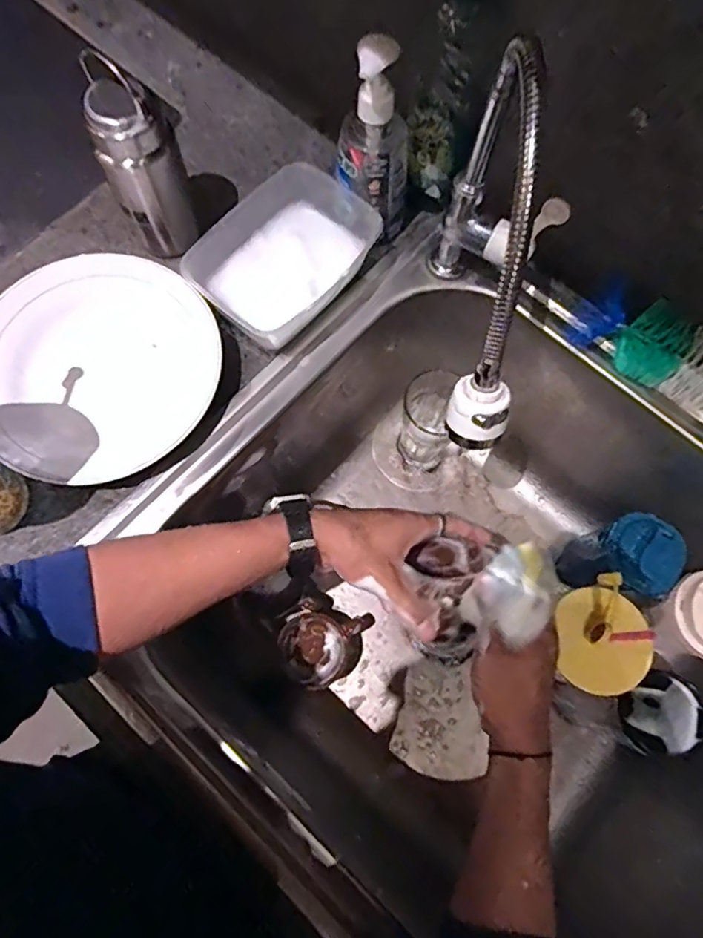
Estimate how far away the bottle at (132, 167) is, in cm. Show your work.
Opposite edges: (87, 48), (184, 253)
Actual span: about 21.3 cm
Apparent span = sqrt((184 - 87)^2 + (253 - 48)^2) = 227 px
Focal length: about 540 px
Depth = focal length * actual span / apparent span = 540 * 21.3 / 227 = 50.7 cm
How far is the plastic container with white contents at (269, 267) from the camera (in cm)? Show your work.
Opposite edges: (343, 187), (223, 316)
Actual span: about 17.4 cm
Apparent span = sqrt((343 - 223)^2 + (316 - 187)^2) = 176 px
Depth = focal length * actual span / apparent span = 540 * 17.4 / 176 = 53.4 cm
